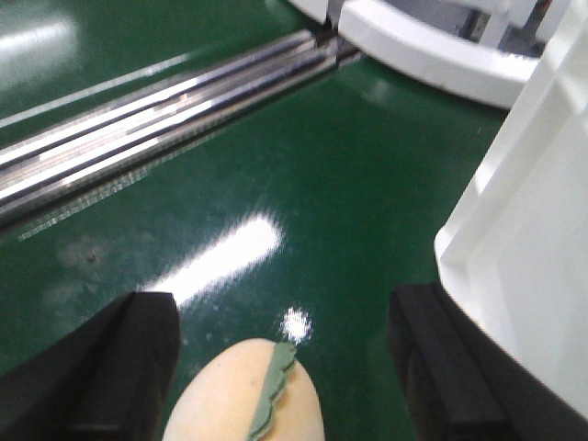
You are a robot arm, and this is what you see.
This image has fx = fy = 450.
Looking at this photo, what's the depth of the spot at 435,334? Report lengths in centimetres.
about 8.6 cm
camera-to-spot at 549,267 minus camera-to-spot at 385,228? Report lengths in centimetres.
about -12.8 cm
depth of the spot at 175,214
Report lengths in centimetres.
about 34.7 cm
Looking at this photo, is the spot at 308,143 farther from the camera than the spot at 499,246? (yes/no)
yes
